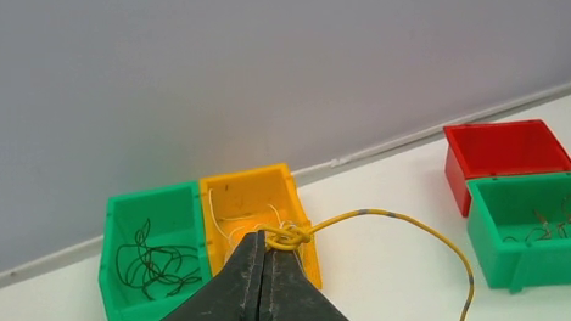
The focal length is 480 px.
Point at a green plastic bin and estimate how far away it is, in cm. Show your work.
Location: (542, 230)
Edges: (555, 173), (563, 283)
Apparent span = √((563 - 555)² + (283 - 173)²) = 110 px
Actual span ≈ 13.3 cm
Depth = focal length × actual span / apparent span = 480 × 13.3 / 110 = 58.0 cm
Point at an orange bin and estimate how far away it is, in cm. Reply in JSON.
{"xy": [241, 202], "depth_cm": 65.9}
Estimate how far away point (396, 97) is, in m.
0.757
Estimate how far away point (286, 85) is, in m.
0.668
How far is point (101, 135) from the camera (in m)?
0.606
